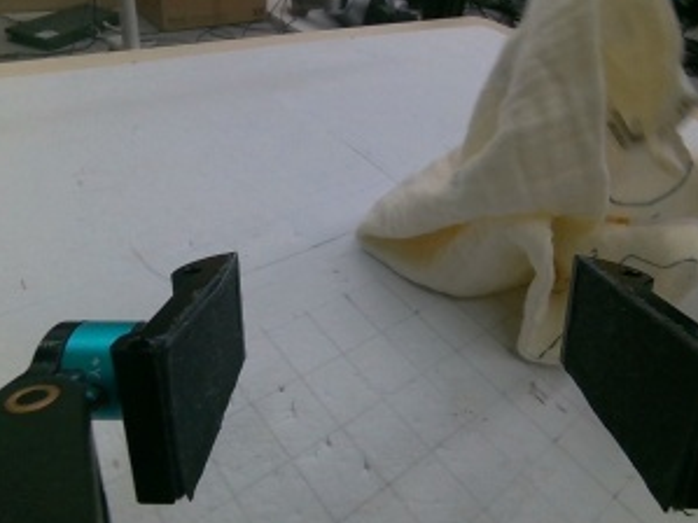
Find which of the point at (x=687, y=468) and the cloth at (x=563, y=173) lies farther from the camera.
cloth at (x=563, y=173)

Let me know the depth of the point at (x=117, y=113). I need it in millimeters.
306

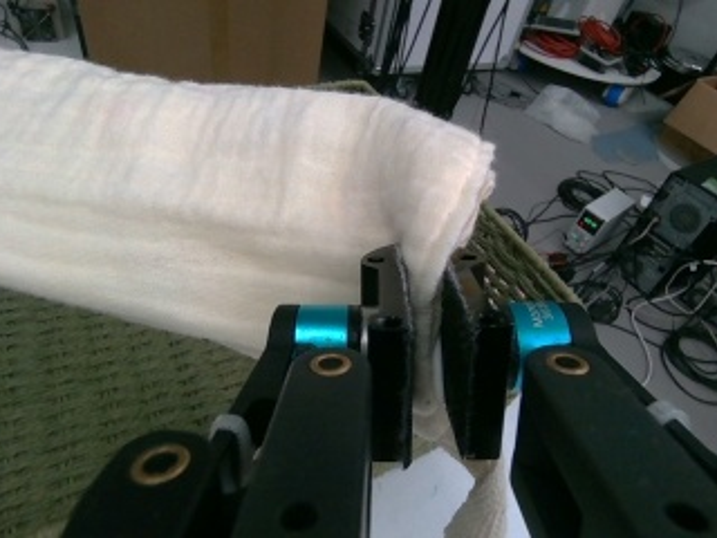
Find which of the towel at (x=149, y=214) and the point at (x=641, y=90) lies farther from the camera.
point at (x=641, y=90)

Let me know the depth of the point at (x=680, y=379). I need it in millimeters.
1253

